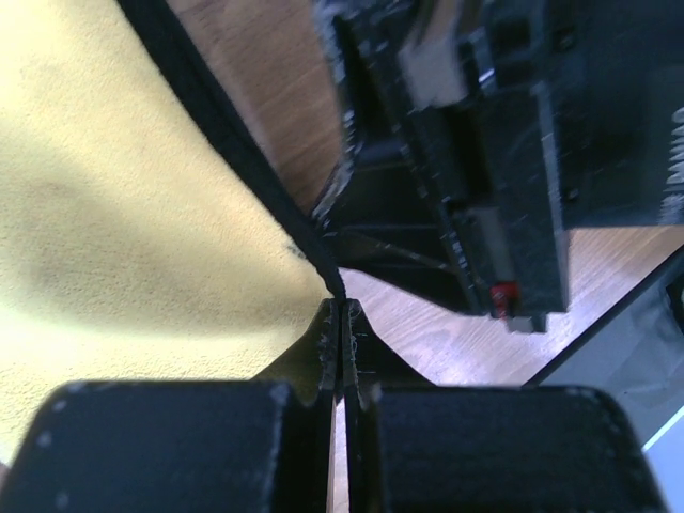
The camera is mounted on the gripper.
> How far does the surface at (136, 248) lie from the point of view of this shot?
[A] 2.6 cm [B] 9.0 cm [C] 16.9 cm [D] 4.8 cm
C
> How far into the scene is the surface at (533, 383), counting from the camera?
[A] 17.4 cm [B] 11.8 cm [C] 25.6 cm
C
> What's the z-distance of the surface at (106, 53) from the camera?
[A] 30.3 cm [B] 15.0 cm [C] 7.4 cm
B
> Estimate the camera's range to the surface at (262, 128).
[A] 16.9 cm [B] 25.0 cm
A
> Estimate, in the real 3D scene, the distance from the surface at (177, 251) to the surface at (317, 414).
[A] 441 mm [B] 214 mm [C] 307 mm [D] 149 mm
D
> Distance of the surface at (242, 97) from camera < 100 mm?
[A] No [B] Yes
A
